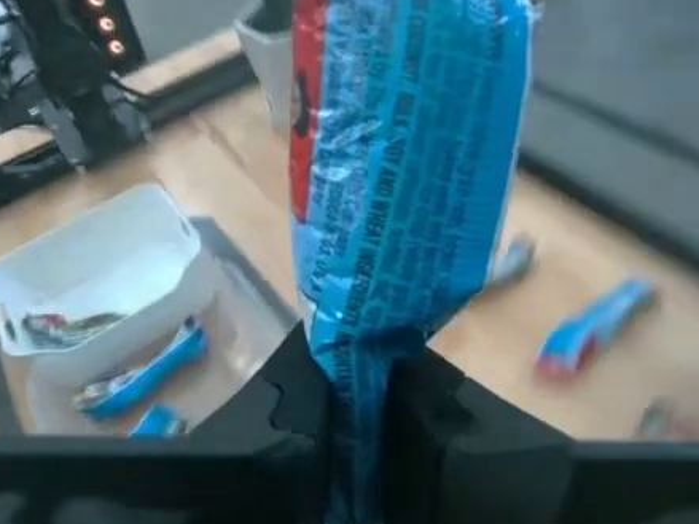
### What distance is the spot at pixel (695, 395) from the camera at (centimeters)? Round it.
Somewhere near 44 centimeters.

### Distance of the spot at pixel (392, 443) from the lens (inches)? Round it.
The camera is 3 inches from the spot at pixel (392, 443).

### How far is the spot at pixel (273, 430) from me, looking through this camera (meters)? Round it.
The depth is 0.06 meters.

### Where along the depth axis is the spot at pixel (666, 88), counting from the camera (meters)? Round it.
Approximately 2.24 meters.

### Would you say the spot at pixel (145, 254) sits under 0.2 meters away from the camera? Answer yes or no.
No

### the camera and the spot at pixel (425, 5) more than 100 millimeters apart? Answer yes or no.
No

